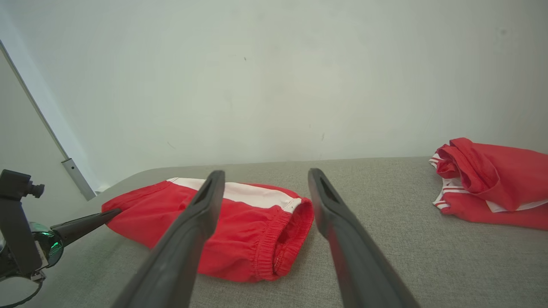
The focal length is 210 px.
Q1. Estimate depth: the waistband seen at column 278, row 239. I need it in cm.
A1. 21.6

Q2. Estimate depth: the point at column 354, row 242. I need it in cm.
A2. 6.8

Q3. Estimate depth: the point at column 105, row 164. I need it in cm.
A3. 94.0

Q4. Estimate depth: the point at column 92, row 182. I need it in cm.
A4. 101.2

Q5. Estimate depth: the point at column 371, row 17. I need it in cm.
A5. 42.7

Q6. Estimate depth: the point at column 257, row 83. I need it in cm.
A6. 56.6

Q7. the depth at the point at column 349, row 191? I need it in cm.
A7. 31.9

